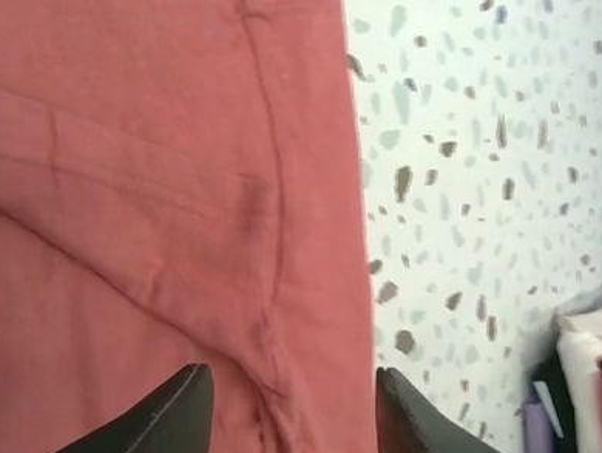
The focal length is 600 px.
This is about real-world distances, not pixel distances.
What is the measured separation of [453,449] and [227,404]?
20.2cm

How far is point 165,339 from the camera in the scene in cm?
26.2

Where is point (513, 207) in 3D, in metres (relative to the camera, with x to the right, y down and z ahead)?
(0.173, -0.015, 0.486)

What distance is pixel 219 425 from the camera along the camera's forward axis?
27.1 centimetres

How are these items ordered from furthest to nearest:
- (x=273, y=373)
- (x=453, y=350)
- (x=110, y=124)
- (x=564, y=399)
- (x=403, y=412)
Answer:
(x=564, y=399), (x=453, y=350), (x=273, y=373), (x=110, y=124), (x=403, y=412)

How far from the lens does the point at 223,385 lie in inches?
10.83

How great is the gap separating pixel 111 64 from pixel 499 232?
32.6cm

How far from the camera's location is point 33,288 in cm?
22.6

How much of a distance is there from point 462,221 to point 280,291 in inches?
7.46

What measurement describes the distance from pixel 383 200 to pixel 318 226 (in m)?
0.067

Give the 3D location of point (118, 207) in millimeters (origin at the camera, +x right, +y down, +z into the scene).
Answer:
(-75, -7, 251)

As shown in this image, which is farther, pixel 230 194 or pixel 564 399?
pixel 564 399

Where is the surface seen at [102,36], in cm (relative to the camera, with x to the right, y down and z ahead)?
(-7.9, -7.5, 24.9)

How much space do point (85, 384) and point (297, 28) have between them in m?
0.203

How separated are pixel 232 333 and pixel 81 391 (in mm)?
69

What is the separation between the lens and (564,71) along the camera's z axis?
0.558m

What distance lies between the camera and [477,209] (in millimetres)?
447

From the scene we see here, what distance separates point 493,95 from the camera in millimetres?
465

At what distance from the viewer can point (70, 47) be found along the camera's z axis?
239 millimetres

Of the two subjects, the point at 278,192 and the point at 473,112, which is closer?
the point at 278,192

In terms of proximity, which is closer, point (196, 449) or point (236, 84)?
point (196, 449)

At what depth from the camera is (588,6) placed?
0.600 metres

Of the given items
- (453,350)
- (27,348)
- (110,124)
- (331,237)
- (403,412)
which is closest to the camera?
(403,412)
